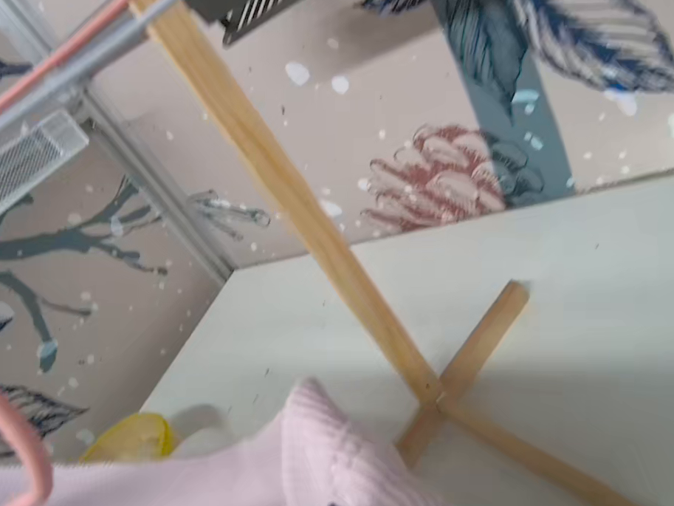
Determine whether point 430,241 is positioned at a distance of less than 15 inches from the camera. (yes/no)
no
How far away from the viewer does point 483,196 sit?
65.7 centimeters
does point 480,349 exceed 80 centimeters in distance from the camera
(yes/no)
no
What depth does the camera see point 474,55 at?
56.5 centimeters
